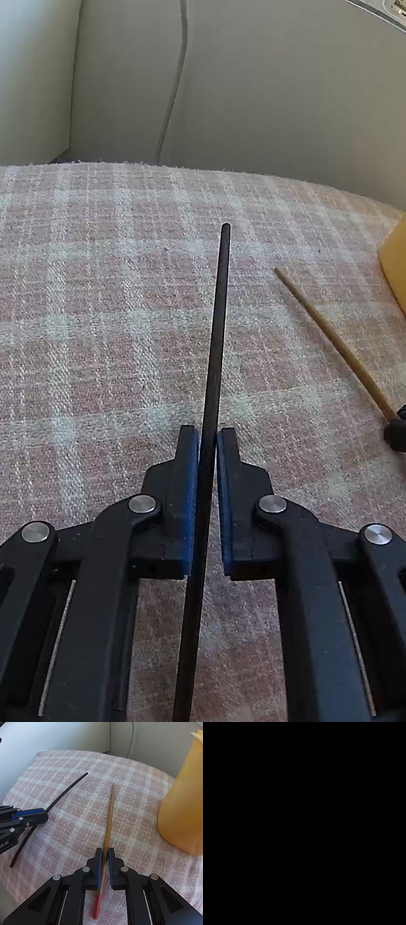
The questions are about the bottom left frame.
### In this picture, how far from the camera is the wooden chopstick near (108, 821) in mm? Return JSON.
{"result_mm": 134}

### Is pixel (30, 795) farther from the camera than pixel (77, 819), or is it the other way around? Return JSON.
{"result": "pixel (30, 795)"}

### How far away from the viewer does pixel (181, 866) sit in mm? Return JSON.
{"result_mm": 101}

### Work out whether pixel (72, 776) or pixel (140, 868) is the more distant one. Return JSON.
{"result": "pixel (72, 776)"}

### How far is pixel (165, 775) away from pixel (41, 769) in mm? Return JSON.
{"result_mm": 321}

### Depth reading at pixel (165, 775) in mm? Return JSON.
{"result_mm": 164}

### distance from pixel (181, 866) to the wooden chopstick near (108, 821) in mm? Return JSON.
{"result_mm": 139}

